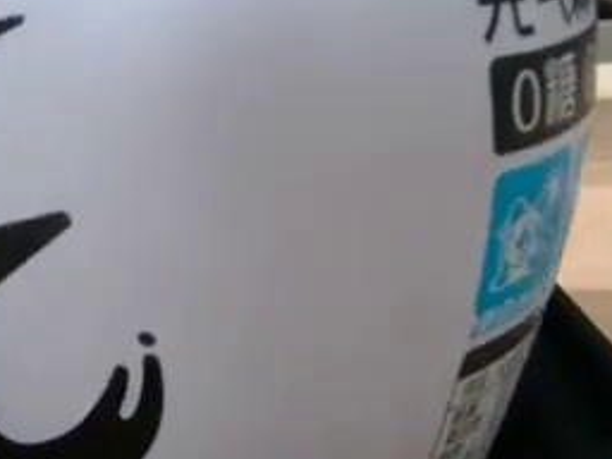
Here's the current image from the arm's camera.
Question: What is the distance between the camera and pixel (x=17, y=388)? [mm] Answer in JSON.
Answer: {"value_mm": 72}

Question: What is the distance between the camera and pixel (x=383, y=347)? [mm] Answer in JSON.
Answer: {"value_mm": 71}

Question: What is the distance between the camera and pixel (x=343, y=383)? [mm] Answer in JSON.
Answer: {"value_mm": 71}

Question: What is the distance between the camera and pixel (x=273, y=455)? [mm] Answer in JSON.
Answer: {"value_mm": 73}

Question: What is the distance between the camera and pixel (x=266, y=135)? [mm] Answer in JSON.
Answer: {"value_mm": 61}

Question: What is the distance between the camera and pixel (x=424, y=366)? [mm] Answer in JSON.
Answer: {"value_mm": 74}

